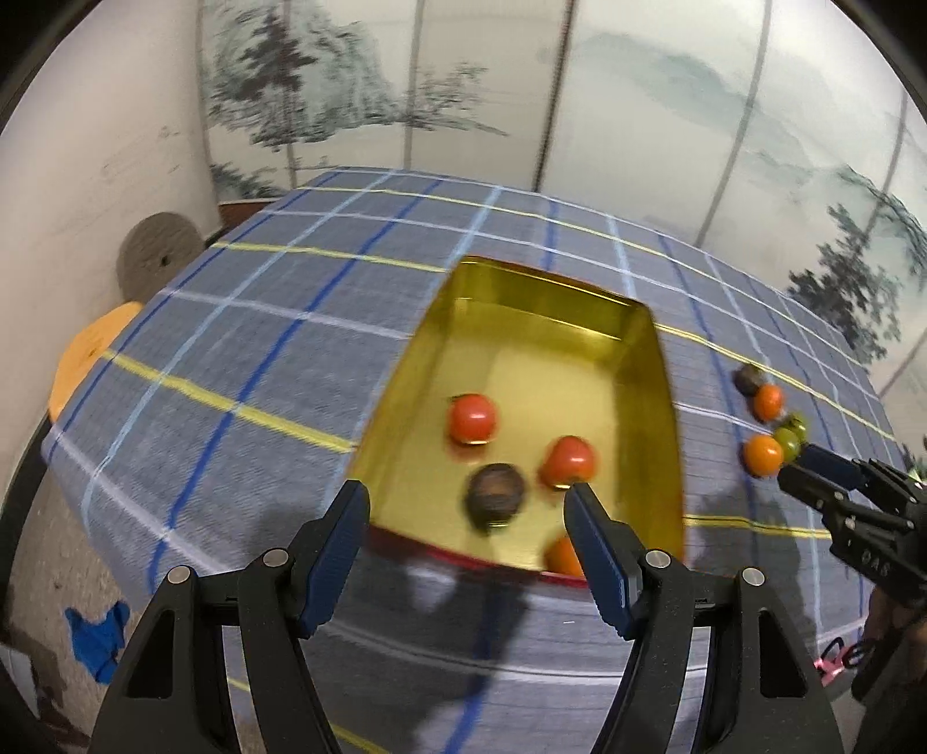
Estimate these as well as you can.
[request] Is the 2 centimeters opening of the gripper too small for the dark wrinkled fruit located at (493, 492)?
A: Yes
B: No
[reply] A
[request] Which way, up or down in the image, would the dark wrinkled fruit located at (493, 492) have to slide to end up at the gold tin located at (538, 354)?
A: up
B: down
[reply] A
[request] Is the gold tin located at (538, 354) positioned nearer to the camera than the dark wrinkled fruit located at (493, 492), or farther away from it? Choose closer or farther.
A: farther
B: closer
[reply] A
